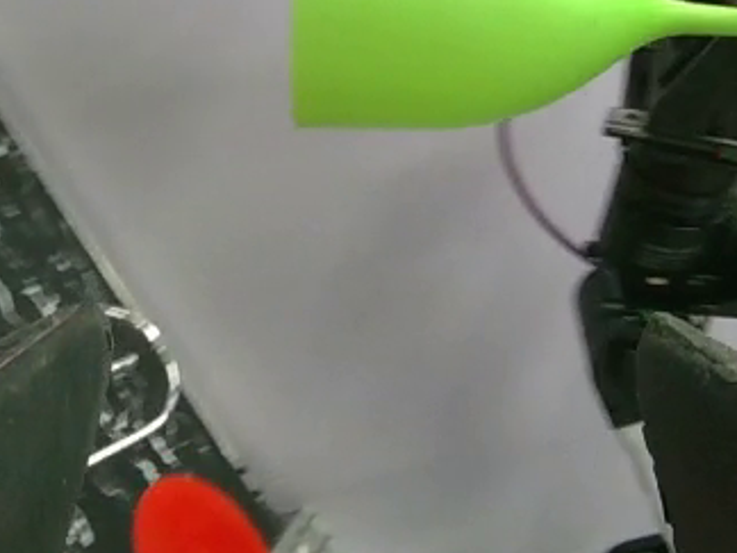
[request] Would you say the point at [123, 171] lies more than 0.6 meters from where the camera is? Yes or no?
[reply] yes
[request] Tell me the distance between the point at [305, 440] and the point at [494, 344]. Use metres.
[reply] It's about 0.237 meters.
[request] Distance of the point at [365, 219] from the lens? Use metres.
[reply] Maybe 0.879 meters.
